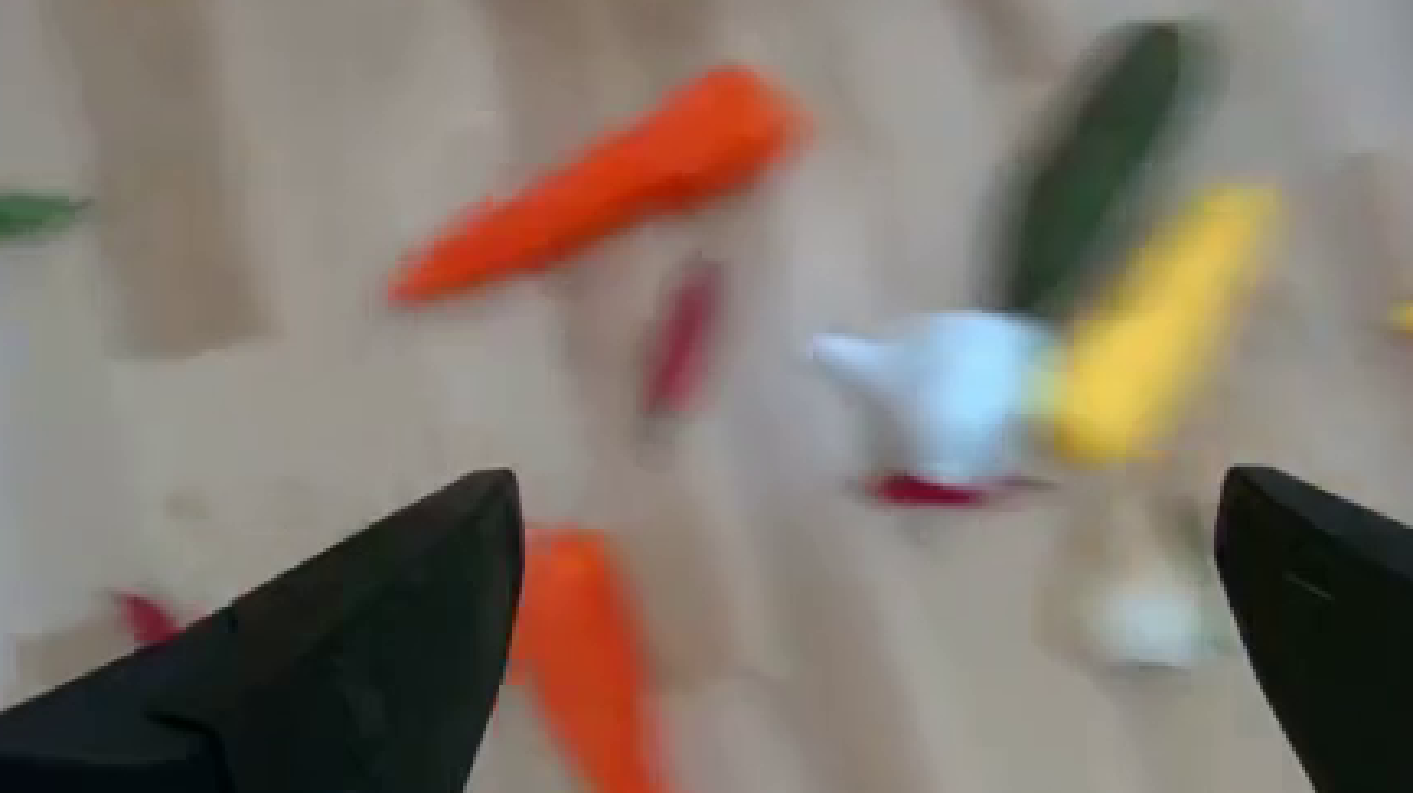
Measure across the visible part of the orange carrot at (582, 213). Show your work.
True span ≈ 13.1 cm
Edge pixels: (440, 299), (781, 94)
Span in the image = sqrt((781 - 440)^2 + (299 - 94)^2) = 398 px
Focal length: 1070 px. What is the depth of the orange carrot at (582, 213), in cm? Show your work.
Distance from the camera = focal length * true span / span in the image = 1070 * 13.1 / 398 = 35.2 cm
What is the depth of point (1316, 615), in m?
0.090
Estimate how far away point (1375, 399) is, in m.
0.398
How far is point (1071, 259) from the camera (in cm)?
36.5
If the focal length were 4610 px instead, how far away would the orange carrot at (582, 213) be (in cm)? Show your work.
Distance from the camera = focal length * true span / span in the image = 4610 * 13.1 / 398 = 151.7 cm
